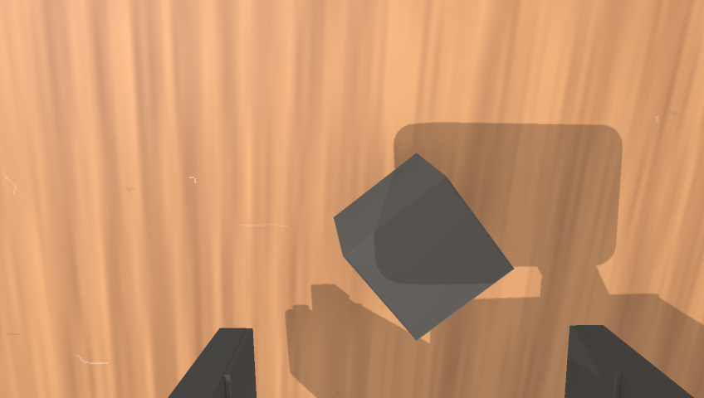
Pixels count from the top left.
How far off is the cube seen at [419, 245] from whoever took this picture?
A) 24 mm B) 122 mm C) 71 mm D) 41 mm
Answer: B
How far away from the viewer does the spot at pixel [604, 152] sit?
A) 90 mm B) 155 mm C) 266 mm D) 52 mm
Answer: B
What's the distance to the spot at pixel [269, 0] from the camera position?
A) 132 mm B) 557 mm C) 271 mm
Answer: A
